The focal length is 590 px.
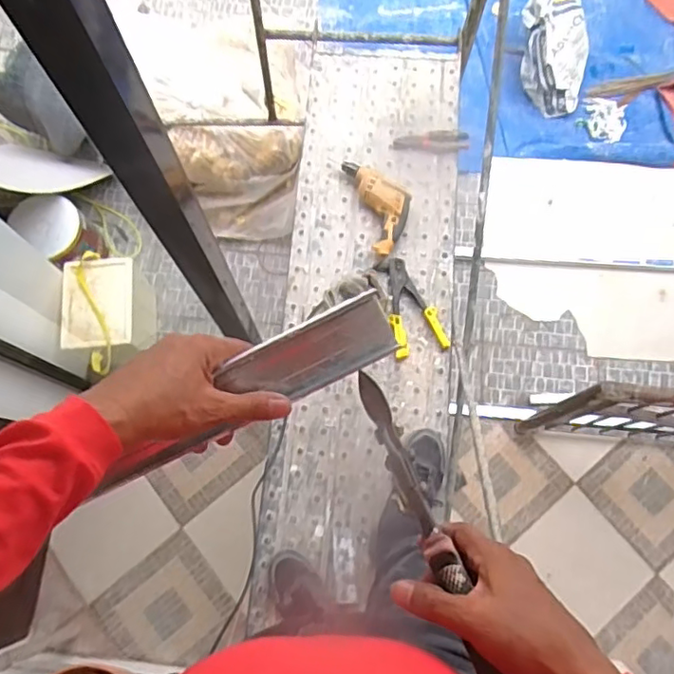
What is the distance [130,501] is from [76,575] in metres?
0.318

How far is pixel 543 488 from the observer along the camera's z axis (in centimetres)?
226.3

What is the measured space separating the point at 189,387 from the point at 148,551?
2.068 metres

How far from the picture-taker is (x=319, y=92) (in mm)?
1684

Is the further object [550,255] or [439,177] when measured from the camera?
[550,255]

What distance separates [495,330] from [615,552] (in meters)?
0.945

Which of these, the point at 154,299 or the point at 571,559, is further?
the point at 154,299

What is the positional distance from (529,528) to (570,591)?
261 millimetres

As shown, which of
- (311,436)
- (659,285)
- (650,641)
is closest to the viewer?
(311,436)

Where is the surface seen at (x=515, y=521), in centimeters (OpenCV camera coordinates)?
(68.8, 71.0, 225.2)

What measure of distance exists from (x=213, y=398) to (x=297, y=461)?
101.0 cm

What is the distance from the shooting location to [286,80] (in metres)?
2.626

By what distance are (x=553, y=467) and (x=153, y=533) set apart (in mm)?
1565

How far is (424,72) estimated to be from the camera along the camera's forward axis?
168.7 centimetres

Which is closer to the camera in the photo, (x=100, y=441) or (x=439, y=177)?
(x=100, y=441)

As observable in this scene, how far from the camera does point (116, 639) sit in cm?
211.4

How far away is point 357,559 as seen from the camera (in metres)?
1.295

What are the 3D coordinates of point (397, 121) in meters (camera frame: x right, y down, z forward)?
(0.169, -0.604, 1.645)

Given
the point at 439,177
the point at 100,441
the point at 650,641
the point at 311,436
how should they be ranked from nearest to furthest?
the point at 100,441, the point at 311,436, the point at 439,177, the point at 650,641

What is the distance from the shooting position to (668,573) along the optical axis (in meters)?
2.201

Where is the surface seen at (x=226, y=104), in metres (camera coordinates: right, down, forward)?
(-0.451, -0.947, 2.388)

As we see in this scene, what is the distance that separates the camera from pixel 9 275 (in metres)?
1.850

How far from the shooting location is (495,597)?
37.9cm
